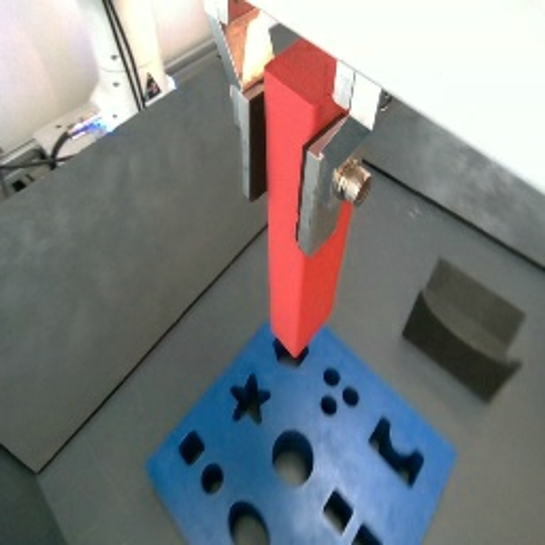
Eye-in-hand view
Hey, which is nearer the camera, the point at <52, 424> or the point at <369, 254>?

The point at <52, 424> is nearer the lens.

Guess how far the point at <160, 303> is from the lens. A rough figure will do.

It's 46 cm away.

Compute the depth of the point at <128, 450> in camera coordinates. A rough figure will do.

Its depth is about 39 cm.

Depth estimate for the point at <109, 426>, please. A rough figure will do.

Its depth is about 41 cm.

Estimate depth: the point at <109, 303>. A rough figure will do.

Somewhere near 42 cm.

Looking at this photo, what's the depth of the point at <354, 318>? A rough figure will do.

Somewhere near 48 cm.

